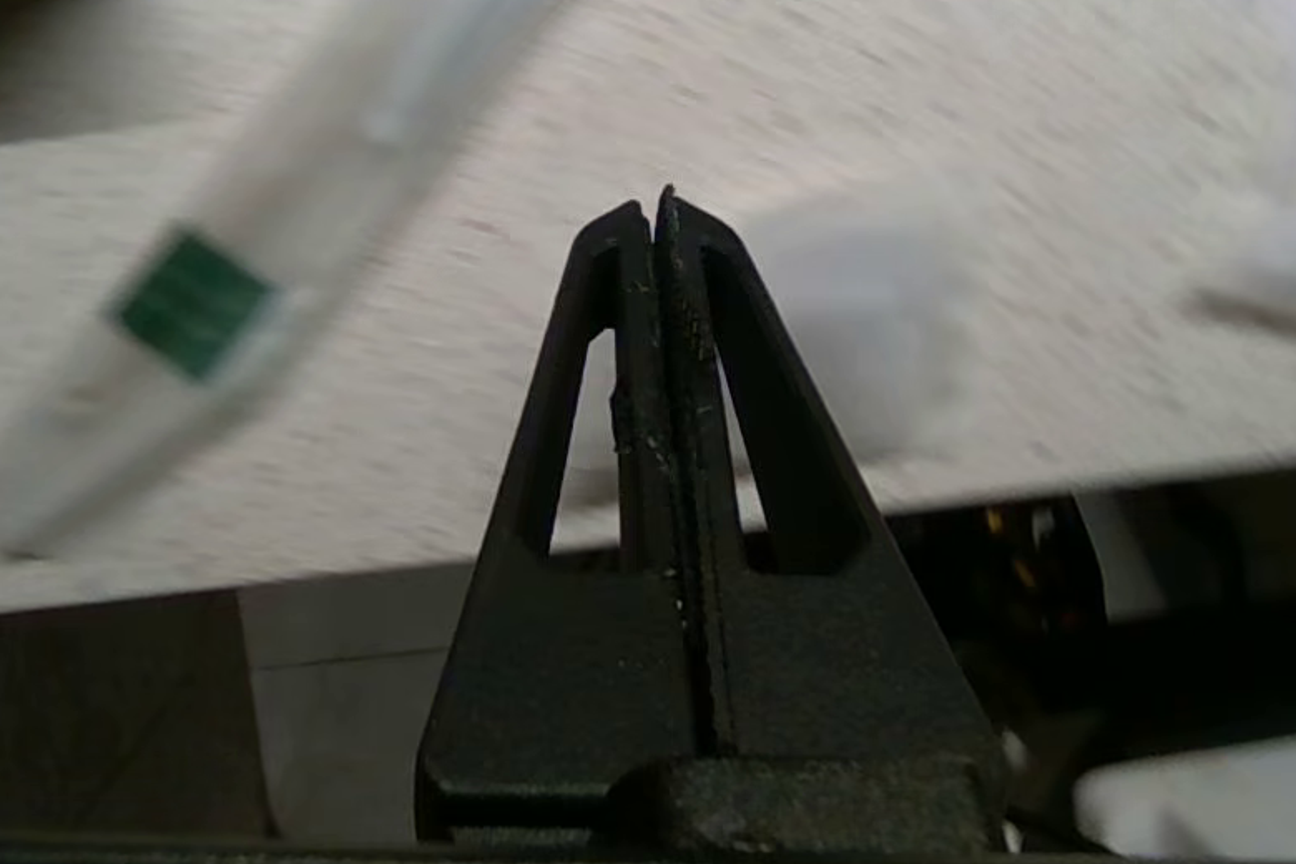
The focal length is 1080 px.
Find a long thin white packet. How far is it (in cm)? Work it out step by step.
Position in the image: (220, 308)
Endpoints: (249, 122), (391, 227)
Apparent span = √((391 - 249)² + (227 - 122)²) = 177 px
Real span ≈ 3.8 cm
Depth = focal length · real span / apparent span = 1080 · 3.8 / 177 = 23.2 cm
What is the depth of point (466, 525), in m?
0.254
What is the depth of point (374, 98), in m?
0.232
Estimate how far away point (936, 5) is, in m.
0.240
